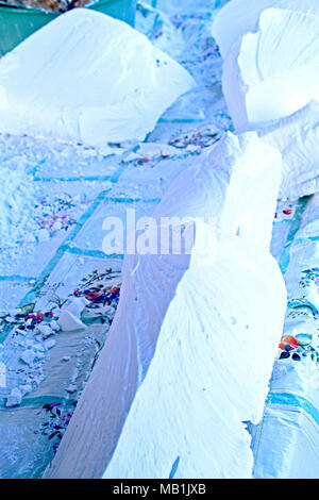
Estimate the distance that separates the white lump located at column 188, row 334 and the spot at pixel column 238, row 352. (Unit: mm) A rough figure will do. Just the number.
48
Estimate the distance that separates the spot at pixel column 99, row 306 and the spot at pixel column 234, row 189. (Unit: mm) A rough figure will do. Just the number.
212
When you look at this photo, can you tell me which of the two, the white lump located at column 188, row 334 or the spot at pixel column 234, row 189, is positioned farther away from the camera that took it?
spot at pixel column 234, row 189
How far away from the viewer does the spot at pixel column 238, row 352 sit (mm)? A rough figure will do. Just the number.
611
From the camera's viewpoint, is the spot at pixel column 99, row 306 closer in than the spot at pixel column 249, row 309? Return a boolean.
false
